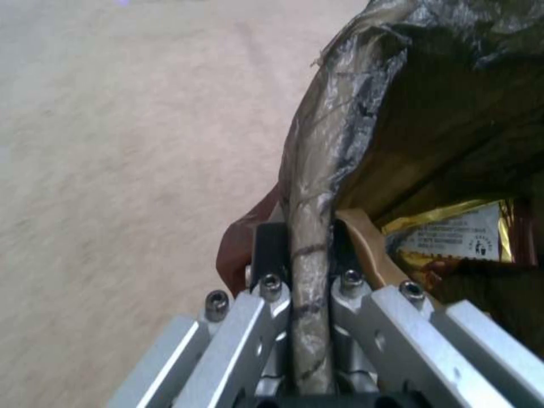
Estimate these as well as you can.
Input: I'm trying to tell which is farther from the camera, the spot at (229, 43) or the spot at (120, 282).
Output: spot at (229, 43)
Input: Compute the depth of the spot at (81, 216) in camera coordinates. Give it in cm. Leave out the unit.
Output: 45.9
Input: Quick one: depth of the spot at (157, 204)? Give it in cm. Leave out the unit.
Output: 48.9
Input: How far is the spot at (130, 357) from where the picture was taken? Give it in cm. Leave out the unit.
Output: 35.3
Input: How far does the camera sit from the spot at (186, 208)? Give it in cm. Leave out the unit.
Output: 49.1
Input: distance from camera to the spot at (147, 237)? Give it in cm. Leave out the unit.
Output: 45.1
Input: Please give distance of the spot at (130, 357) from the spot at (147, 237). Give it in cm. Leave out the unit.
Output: 14.7
